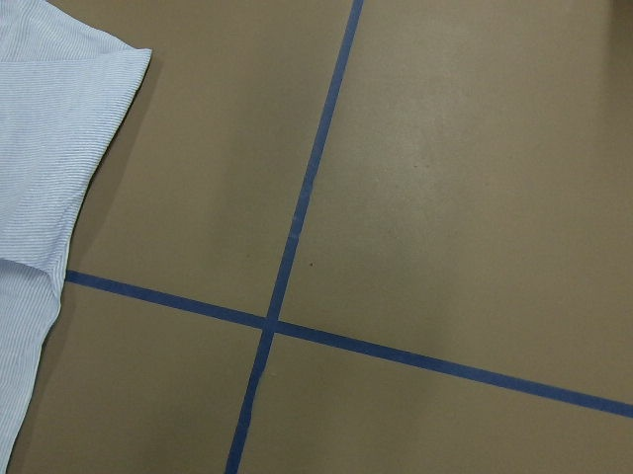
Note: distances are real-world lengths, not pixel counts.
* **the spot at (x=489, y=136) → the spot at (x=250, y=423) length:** 32.4 cm.
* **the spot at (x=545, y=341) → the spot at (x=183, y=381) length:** 29.5 cm.
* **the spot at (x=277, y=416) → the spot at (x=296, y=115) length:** 26.4 cm.
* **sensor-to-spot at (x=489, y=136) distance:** 42.2 cm.
